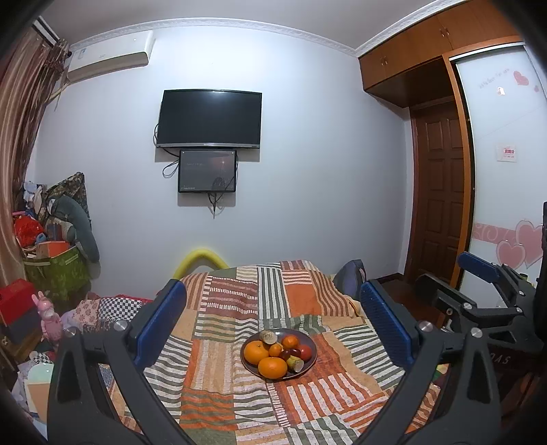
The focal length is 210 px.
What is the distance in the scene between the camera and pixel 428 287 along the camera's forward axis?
0.383 feet

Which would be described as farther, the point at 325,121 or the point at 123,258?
the point at 325,121

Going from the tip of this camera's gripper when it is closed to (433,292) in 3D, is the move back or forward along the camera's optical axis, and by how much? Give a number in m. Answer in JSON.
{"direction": "back", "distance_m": 0.019}

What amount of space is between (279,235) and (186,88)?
1.351 m

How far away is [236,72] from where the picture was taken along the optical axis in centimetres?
133.0

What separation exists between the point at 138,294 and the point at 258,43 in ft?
7.526

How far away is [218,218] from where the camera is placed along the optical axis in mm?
1466

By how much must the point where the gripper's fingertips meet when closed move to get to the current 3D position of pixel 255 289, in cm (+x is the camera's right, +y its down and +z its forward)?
(-7.0, 22.2, 62.8)

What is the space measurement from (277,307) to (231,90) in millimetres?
1410

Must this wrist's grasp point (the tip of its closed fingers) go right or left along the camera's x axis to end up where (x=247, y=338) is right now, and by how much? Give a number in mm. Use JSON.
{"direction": "left", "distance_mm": 76}

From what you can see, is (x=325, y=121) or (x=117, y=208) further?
(x=325, y=121)

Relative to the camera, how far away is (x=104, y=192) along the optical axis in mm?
1160

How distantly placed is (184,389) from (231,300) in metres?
0.373

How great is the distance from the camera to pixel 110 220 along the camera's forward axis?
47.38 inches

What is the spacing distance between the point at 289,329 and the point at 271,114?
1.462m

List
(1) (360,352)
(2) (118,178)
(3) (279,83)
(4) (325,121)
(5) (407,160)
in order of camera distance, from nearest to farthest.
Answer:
(1) (360,352) < (2) (118,178) < (3) (279,83) < (4) (325,121) < (5) (407,160)

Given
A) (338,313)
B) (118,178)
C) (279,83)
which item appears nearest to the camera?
(338,313)

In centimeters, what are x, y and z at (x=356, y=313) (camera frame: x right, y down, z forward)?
(31.5, 35.3, 70.4)

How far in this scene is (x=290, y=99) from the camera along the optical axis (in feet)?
4.910

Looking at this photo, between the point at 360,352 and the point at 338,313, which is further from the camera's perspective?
the point at 338,313

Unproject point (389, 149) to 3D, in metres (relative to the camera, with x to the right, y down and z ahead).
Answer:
(1.205, -0.751, 1.878)

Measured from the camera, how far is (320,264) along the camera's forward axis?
1778 mm

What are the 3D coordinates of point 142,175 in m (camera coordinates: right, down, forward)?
(-0.927, -0.322, 1.250)

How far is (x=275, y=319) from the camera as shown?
0.634 meters

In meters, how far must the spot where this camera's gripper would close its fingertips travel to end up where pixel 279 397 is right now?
0.374

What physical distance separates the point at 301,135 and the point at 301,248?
91.3cm

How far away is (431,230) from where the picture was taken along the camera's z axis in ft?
5.693
